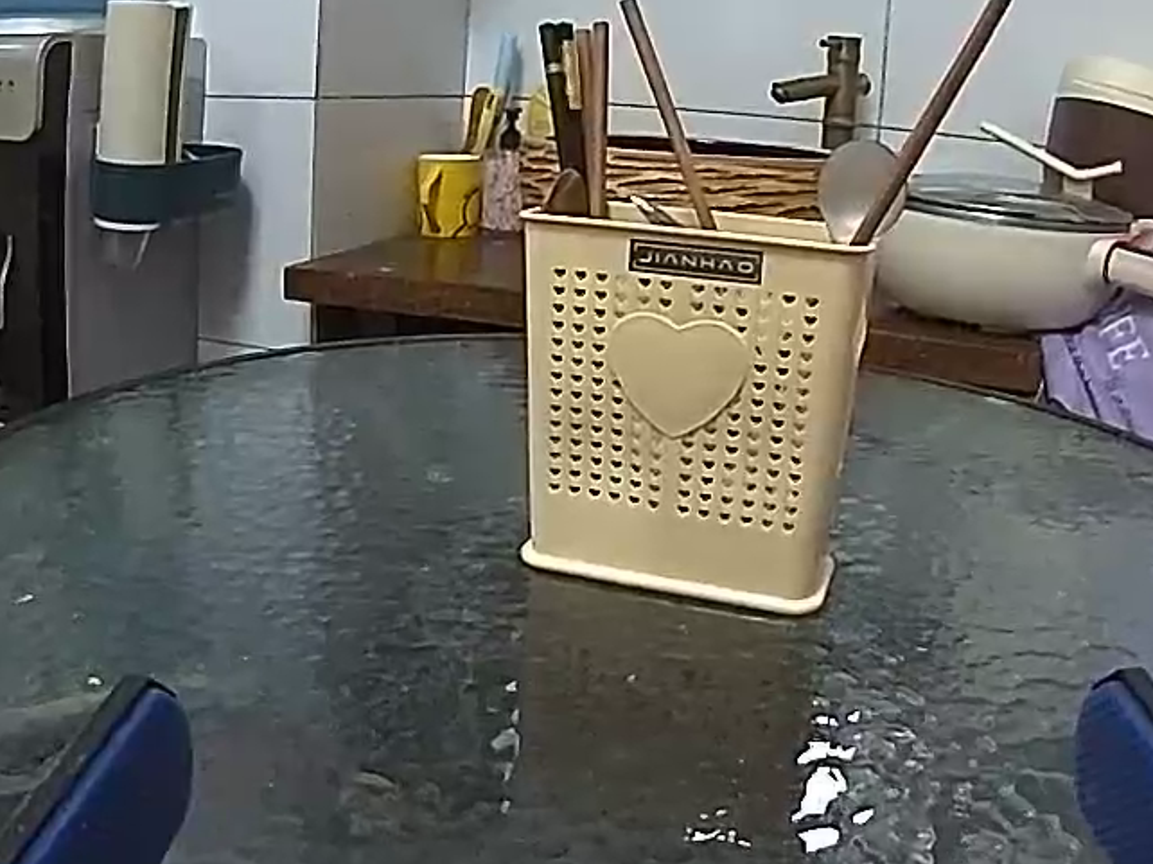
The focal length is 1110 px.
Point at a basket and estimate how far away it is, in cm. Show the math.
Location: (694, 370)
Edge pixels: (528, 385), (849, 425)
Size in pixels = sqrt((849 - 528)^2 + (425 - 385)^2) = 323 px
Physical size ≈ 13.5 cm
Distance = focal length * physical size / size in pixels = 1110 * 13.5 / 323 = 46.4 cm
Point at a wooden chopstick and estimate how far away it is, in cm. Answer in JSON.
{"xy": [862, 241], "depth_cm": 42.1}
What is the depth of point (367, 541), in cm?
50.3
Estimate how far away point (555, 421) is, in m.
0.47
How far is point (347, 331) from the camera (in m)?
1.26
